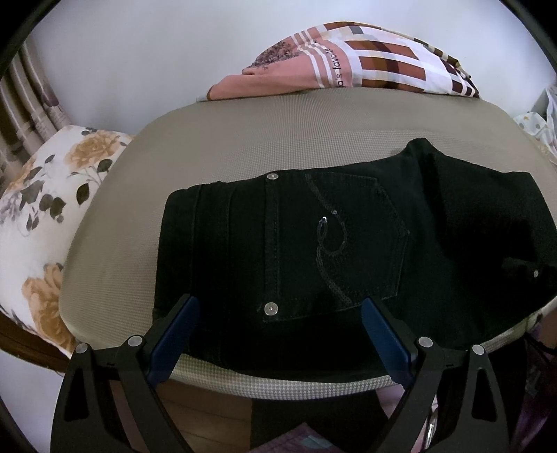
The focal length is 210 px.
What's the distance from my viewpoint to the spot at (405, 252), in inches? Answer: About 6.1 inches from the camera.
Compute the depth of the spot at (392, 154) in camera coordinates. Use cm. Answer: The spot at (392, 154) sits about 24.1 centimeters away.
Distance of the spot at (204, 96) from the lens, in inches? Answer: I'd estimate 18.2 inches.
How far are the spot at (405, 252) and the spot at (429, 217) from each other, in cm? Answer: Around 5.0 centimeters.
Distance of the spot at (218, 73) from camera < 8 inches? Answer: No
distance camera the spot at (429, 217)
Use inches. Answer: Approximately 6.6 inches.
